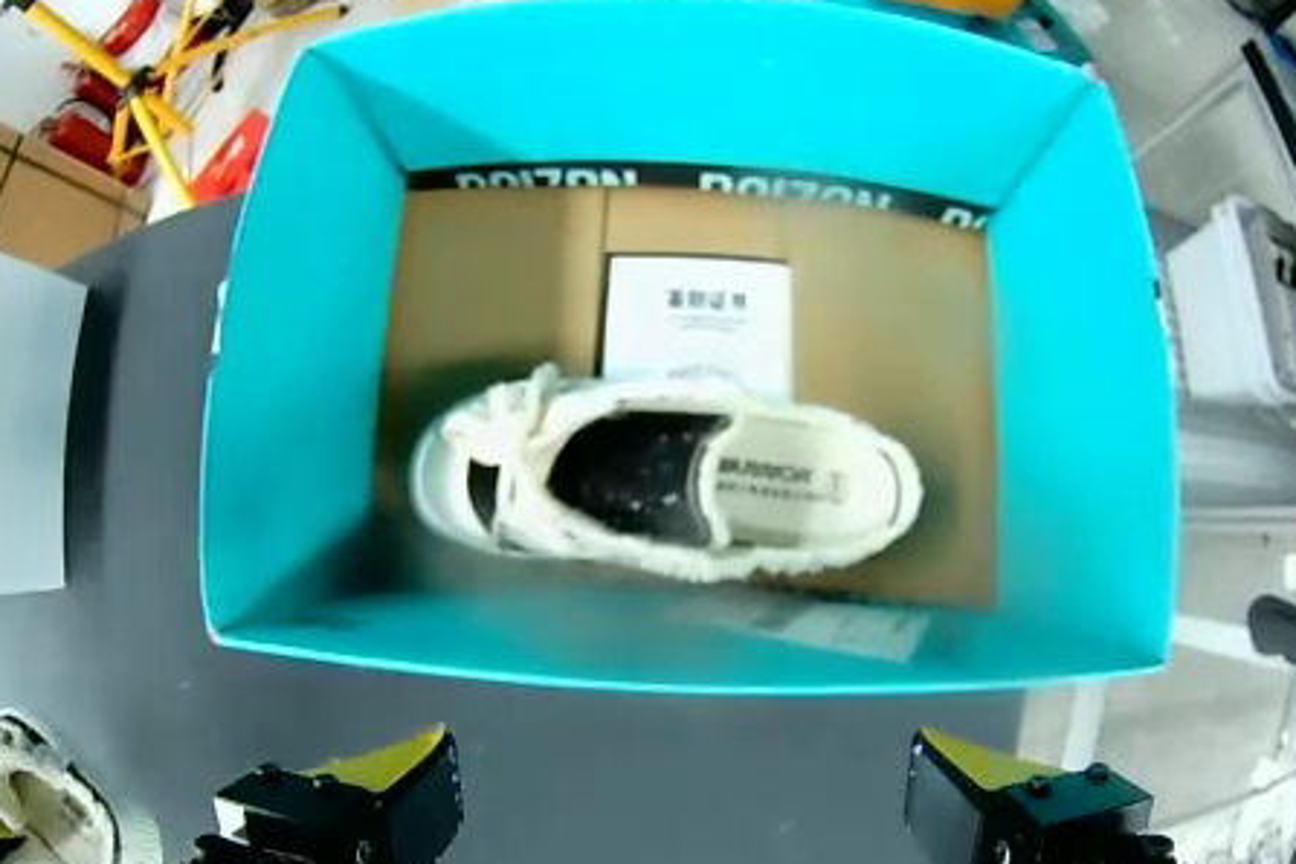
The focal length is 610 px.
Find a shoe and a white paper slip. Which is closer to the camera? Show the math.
Shoe: pixel (691, 476), depth ≈ 25.4 cm
White paper slip: pixel (676, 311), depth ≈ 34.6 cm
Compare the depths: 25.4 < 34.6
Closer: shoe
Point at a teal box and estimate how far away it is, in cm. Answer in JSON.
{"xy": [387, 102], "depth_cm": 24.7}
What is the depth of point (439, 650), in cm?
20.6
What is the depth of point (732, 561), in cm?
25.0
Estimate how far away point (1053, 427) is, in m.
0.29
